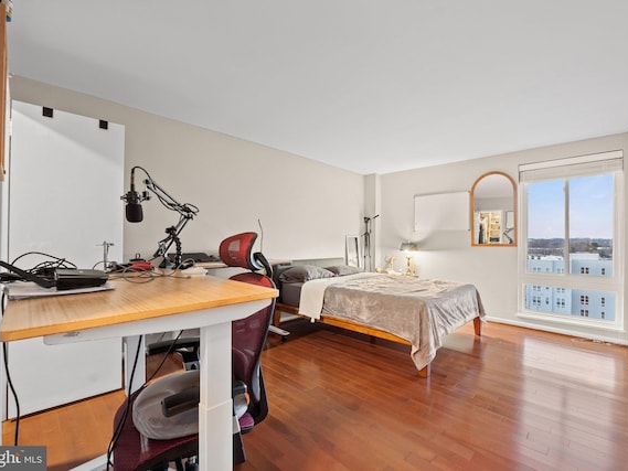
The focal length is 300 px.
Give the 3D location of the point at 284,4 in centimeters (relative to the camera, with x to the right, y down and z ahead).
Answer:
(-17, -131, 172)

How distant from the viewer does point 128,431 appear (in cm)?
106

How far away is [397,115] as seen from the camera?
3.12 metres

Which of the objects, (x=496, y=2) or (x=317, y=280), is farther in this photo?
(x=317, y=280)

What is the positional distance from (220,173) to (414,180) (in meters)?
3.46

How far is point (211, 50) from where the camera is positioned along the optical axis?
7.02ft

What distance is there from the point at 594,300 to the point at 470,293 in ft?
5.61

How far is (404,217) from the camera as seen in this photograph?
5.60 metres

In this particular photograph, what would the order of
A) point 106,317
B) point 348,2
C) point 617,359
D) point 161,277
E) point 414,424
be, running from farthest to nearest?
point 617,359
point 414,424
point 348,2
point 161,277
point 106,317

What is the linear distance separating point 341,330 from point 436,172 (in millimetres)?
3137

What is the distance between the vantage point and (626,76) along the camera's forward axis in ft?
7.55

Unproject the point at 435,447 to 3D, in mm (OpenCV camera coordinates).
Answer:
(726, 1262, 1771)

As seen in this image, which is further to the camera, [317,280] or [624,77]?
[317,280]

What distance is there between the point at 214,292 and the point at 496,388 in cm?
259

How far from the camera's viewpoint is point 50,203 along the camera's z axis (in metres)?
2.34

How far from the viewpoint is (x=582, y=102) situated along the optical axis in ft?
8.97

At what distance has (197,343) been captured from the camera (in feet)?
4.85

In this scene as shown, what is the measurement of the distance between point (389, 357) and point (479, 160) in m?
3.40

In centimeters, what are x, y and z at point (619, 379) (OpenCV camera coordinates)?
(270, 128, 257)

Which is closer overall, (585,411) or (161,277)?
(161,277)

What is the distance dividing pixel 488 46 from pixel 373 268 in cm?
426

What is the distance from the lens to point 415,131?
358 centimetres

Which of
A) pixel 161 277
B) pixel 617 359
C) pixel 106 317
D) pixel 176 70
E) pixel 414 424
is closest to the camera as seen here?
pixel 106 317
